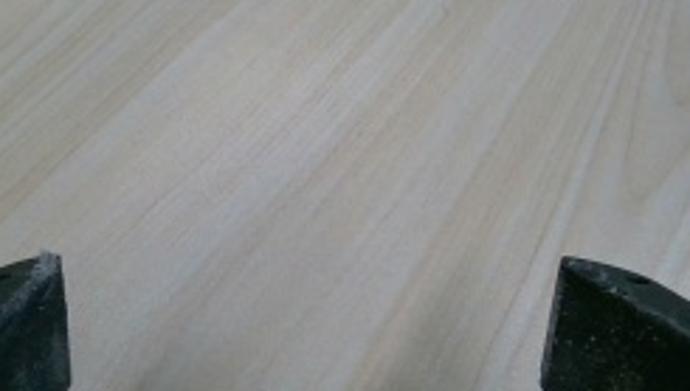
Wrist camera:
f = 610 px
Along the camera's viewing axis, point (666, 77) is 19 centimetres out.
The estimated distance from point (353, 367) to point (637, 336) is 6 centimetres.
In the depth comparison of point (35, 198) and point (637, 336), the closer one is point (637, 336).
Going straight from point (666, 77) to point (35, 198) covers 17 centimetres.
distance from point (119, 226) to point (268, 178) is roughly 4 centimetres
Seen from the camera, point (88, 94) lies at a depth of 15 centimetres.
